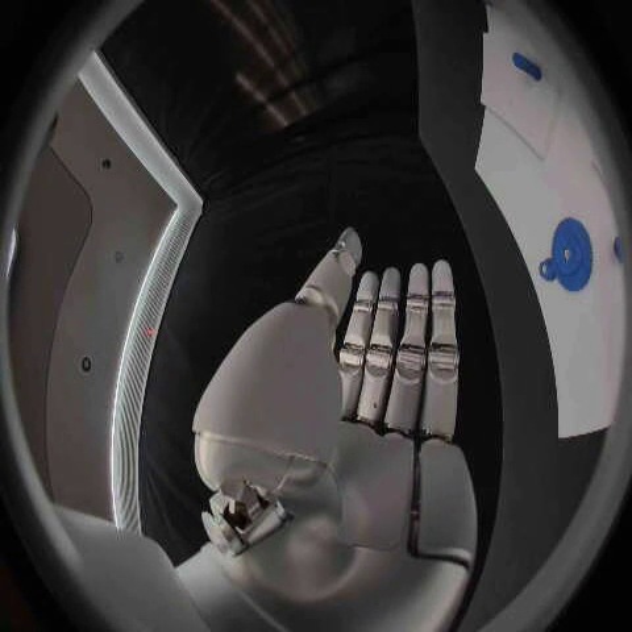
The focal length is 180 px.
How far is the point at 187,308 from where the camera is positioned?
1.003 meters

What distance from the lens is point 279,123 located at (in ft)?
2.620

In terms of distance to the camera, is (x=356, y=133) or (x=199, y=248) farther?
(x=199, y=248)

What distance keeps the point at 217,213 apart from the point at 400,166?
1.217 m

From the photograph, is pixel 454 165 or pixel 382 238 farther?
pixel 382 238

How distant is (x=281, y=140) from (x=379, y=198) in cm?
70.0

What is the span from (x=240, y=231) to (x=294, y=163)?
1.522ft

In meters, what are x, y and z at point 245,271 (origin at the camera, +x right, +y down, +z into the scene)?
(-0.376, -0.189, 0.859)

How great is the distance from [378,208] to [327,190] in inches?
10.76

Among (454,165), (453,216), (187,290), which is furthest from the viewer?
(187,290)

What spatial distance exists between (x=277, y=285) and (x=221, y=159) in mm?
954

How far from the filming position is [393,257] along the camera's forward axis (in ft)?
2.051

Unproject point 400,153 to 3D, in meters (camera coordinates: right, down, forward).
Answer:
(0.416, -0.675, 0.716)

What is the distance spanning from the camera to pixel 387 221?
66.3 cm

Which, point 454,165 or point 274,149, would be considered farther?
point 274,149

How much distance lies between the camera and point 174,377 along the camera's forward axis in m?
0.930

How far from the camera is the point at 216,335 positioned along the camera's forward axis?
2.773 ft

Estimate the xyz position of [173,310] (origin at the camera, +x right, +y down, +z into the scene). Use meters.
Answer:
(-1.098, -0.049, 1.085)

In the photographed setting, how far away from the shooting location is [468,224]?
270mm

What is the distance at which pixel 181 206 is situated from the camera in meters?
1.104

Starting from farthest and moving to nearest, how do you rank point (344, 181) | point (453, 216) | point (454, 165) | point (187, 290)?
point (187, 290) → point (344, 181) → point (453, 216) → point (454, 165)

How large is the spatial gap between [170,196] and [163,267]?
46.5cm

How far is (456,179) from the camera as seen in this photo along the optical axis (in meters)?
0.270
